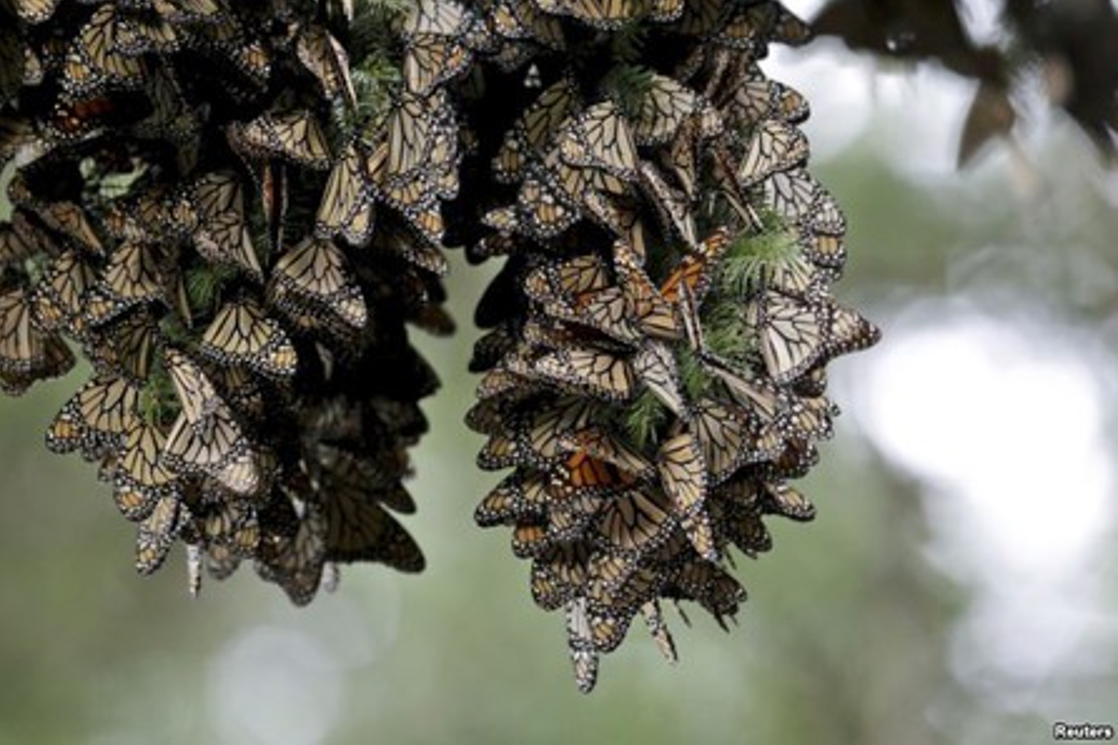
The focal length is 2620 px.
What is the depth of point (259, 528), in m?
0.919
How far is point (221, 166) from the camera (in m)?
0.870
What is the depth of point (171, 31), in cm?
83.8
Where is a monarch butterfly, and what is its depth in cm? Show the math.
Pixel: (206, 432)
Endpoints: (166, 349), (241, 495)
Size in the image = sqrt((241 - 166)^2 + (495 - 349)^2) = 164 px
Real size ≈ 5.3 cm
Distance = focal length * real size / size in the image = 2620 * 5.3 / 164 = 84.7 cm
